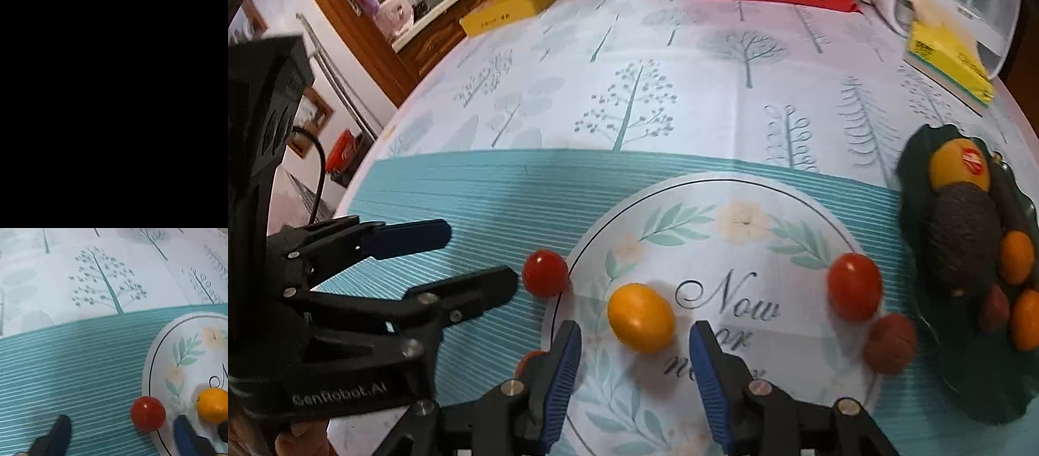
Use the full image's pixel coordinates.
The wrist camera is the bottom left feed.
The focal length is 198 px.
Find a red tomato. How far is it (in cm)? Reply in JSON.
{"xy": [148, 414], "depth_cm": 14.1}
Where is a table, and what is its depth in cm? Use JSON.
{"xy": [25, 263], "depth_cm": 21.8}
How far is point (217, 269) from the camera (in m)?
0.266
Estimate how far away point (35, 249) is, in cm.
23.3
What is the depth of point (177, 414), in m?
0.168
